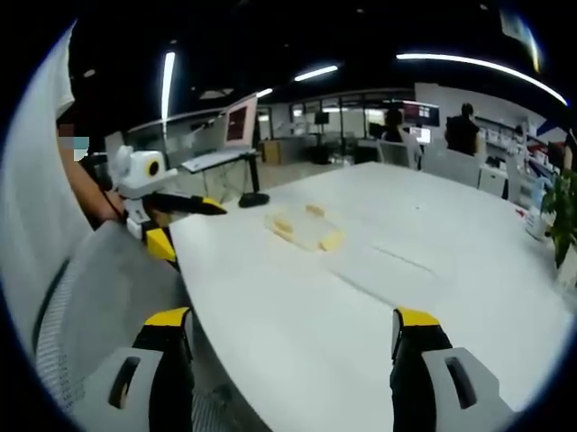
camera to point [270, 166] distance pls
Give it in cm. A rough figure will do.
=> Around 493 cm
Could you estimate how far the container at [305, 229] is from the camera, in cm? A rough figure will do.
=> Around 42 cm
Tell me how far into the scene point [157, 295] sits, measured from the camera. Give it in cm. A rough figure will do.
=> Around 26 cm
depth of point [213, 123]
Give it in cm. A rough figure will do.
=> Around 478 cm
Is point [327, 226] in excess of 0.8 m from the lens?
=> No
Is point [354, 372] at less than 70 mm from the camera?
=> No
